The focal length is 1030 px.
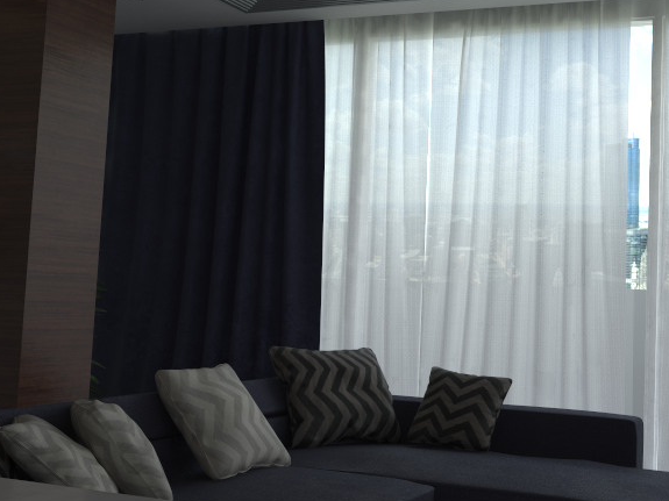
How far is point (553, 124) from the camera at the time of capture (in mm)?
5324

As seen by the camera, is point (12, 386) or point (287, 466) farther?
point (12, 386)

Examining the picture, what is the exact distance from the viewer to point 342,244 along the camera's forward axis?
589 centimetres

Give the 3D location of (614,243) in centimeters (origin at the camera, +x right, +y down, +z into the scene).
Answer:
(143, -3, 514)

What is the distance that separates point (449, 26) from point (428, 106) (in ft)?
1.51

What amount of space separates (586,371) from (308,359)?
1.44 m

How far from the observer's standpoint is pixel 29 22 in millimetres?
4714

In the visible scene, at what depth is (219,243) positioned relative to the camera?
6.08 m

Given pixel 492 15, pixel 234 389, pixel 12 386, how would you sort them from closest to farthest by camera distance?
pixel 234 389 → pixel 12 386 → pixel 492 15

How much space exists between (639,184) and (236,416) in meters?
2.52

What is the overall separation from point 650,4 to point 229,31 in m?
2.47

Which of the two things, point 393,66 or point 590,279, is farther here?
point 393,66

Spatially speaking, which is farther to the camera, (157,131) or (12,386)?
(157,131)

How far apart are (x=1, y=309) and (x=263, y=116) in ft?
6.59

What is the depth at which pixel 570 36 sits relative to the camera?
528 cm

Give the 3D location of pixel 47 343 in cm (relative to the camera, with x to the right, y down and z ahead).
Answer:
(-127, 41, 476)

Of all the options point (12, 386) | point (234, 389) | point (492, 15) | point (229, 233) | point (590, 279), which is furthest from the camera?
point (229, 233)

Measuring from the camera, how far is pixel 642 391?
5.14 m

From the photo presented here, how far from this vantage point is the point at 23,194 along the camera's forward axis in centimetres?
467

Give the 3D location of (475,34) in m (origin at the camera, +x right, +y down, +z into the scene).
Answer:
(0.77, -1.19, 5.54)

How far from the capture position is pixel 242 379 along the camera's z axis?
6.02 m

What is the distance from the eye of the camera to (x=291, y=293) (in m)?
5.88

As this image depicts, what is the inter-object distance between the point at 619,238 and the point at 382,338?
1.44m
